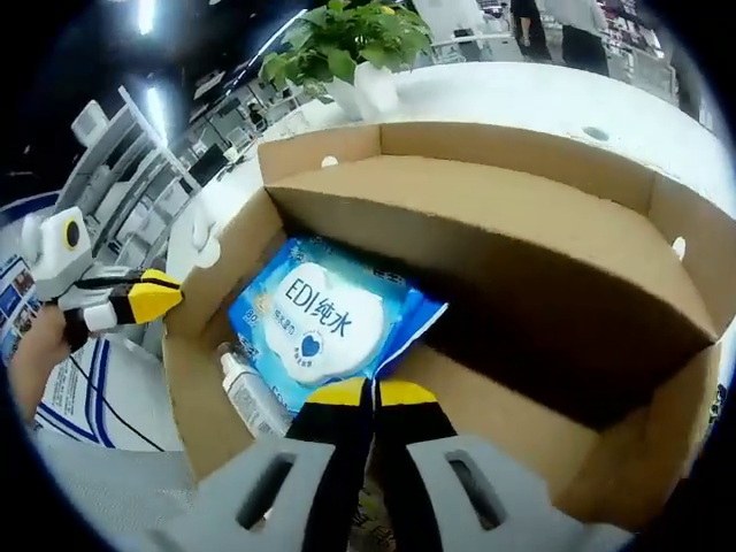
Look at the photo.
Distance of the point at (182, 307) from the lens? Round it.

around 16 centimetres

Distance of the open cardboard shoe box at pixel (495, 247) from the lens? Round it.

around 7 centimetres

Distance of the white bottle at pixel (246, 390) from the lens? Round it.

around 14 centimetres

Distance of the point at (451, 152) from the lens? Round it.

around 21 centimetres

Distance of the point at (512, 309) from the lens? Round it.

around 9 centimetres

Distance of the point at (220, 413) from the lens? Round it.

around 12 centimetres

